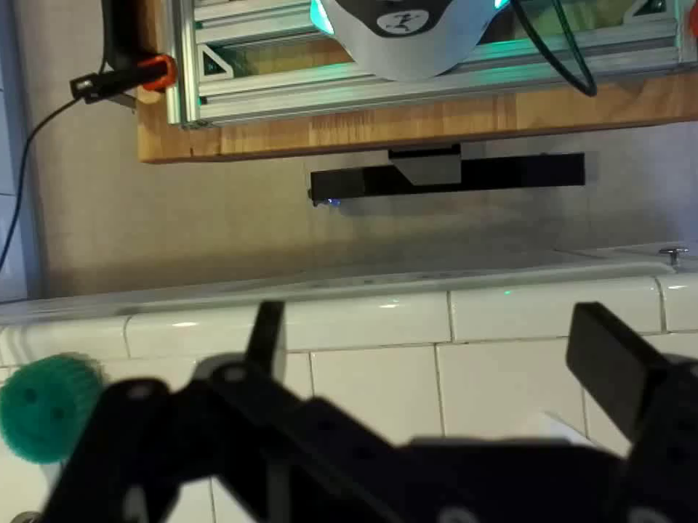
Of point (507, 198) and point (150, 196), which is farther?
point (150, 196)

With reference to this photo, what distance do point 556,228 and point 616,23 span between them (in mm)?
853

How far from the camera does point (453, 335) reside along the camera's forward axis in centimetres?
44.4

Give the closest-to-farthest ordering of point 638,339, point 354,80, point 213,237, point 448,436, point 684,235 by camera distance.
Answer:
point 638,339
point 448,436
point 354,80
point 684,235
point 213,237

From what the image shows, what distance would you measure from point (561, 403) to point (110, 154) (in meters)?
1.517

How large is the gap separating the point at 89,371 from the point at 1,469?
0.374m

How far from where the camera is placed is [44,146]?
163.7 cm

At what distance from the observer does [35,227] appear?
5.416 ft

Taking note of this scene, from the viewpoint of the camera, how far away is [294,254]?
145.2cm

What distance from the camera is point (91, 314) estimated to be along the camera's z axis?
569 mm

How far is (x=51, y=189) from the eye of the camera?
163.5 centimetres

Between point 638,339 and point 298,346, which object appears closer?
point 638,339

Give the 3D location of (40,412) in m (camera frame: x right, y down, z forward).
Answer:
(-0.307, 0.151, 0.521)

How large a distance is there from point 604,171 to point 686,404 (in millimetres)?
1289

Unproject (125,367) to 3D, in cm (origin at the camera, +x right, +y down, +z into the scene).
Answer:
(-22.1, 10.5, 52.0)

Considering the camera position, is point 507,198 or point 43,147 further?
point 43,147

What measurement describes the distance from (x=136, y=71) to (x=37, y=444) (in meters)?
0.389

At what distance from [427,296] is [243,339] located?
17.4cm

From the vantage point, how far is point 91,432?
95 mm

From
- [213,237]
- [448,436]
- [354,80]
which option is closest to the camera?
[448,436]

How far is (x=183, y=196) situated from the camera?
1.527 meters

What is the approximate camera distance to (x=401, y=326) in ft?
1.486

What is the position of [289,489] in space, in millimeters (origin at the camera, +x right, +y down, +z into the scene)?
(-11, 42, 98)
